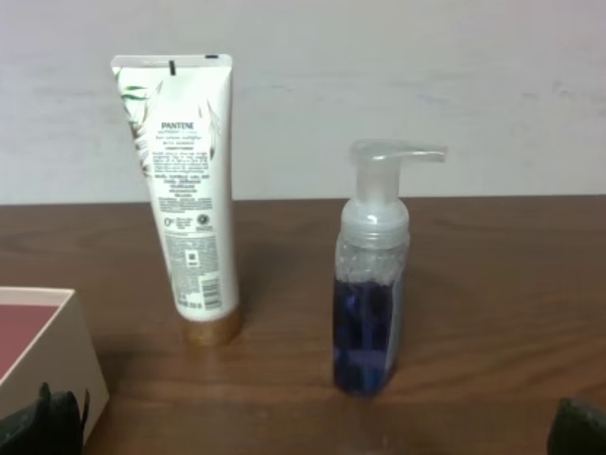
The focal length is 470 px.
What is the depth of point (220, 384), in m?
0.34
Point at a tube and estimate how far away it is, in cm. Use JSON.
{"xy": [175, 88], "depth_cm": 29.0}
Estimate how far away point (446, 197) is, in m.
0.62
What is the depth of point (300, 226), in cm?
54.9
